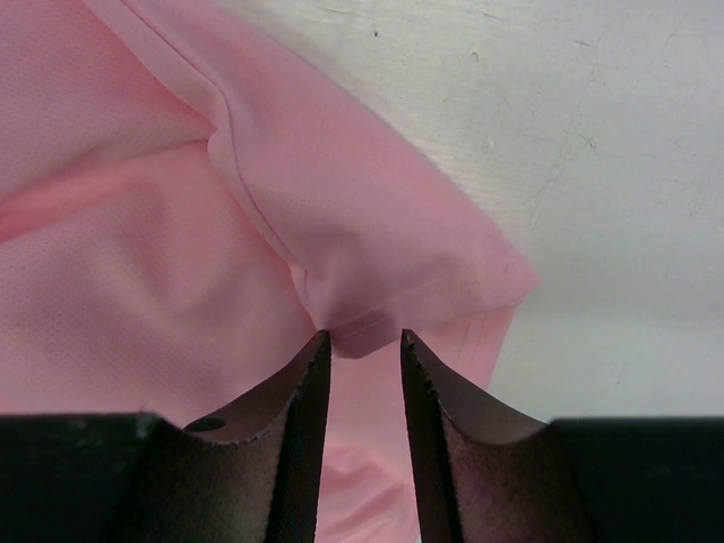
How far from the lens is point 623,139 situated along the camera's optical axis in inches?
6.68

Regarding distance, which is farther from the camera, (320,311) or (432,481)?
(320,311)

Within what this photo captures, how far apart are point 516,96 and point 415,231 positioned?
59 mm

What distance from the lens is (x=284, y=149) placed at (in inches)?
5.33

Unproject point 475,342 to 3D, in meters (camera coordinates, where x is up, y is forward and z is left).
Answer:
(-0.028, 0.199, -0.047)

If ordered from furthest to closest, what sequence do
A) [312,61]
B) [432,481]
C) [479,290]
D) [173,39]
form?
1. [479,290]
2. [312,61]
3. [173,39]
4. [432,481]

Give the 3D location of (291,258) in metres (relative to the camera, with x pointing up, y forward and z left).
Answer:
(0.007, 0.149, 0.027)

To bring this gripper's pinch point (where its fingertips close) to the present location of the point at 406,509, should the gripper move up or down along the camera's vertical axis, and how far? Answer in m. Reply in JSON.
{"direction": "down", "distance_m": 0.094}

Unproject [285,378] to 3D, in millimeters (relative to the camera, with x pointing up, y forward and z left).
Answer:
(-23, 103, 20)

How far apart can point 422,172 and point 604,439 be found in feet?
0.442

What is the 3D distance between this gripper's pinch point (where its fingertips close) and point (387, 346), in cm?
3.7

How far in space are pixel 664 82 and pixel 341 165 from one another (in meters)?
0.124

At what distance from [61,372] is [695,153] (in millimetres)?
242

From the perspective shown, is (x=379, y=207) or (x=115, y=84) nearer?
(x=115, y=84)

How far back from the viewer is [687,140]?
0.174m

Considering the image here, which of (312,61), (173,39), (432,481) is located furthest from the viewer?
(312,61)

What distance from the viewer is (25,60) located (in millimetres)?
114

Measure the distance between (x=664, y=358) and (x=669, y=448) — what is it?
242 mm

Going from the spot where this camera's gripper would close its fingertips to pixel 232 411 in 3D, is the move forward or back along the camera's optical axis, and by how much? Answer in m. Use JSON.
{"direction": "back", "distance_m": 0.066}

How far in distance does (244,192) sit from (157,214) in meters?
0.028

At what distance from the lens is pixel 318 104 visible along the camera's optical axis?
13.8 cm

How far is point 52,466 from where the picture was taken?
3.2 centimetres

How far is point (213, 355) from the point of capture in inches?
5.92

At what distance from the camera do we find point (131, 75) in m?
0.122

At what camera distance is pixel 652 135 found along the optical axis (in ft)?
0.560

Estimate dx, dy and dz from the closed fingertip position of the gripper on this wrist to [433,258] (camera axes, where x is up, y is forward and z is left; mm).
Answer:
(25, 7, -23)

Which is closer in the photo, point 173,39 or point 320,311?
point 173,39
